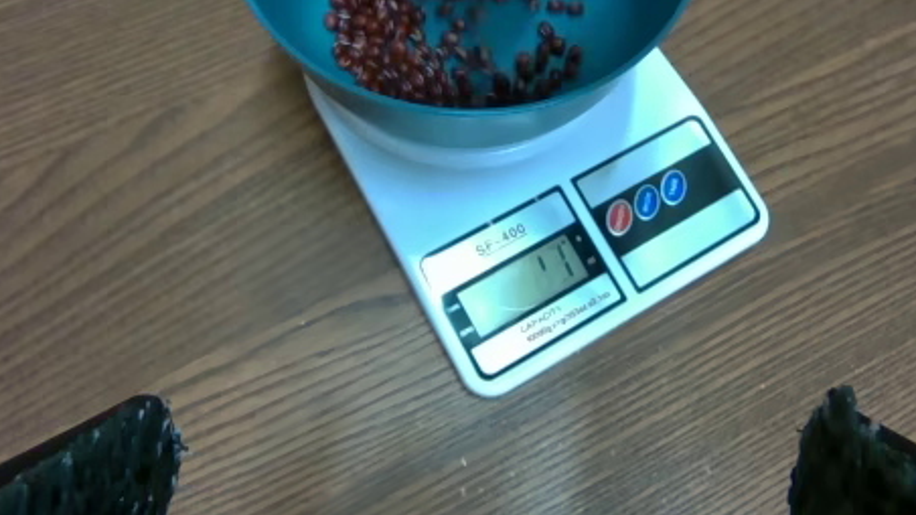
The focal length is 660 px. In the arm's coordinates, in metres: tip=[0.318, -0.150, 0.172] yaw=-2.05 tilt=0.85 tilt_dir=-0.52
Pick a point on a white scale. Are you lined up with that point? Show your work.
White scale: at (552, 230)
Where the gripper would land if lowered straight down: (470, 461)
Error right in the picture ≈ 0.031 m
Error up in the picture ≈ 0.089 m
Picture right, in the arm's axes = (cos(yaw), sin(yaw)) = (cos(-2.05), sin(-2.05)) = (-0.461, -0.887)
Picture up, in the arm's axes = (-sin(yaw), cos(yaw)) = (0.887, -0.461)
Move = error right × picture right + error up × picture up = 0.031 × (-0.461, -0.887) + 0.089 × (0.887, -0.461) = (0.065, -0.069) m
Goal = tip + move = (0.318, -0.150) + (0.065, -0.069) = (0.383, -0.219) m
Length of the move = √(0.065² + (-0.069)²) = 0.095 m
Lined up (within 0.02 m)? 0.095 ≥ 0.02, so no
